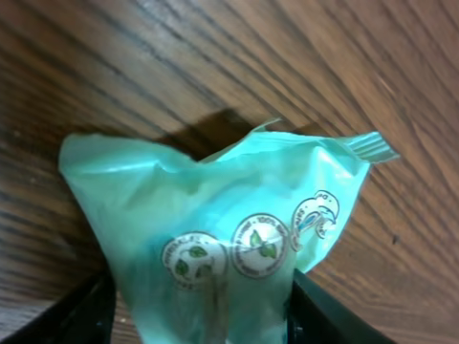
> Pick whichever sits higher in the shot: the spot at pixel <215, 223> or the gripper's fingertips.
the spot at pixel <215, 223>
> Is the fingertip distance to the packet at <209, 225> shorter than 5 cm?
yes
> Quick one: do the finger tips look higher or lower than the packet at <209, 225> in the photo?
lower
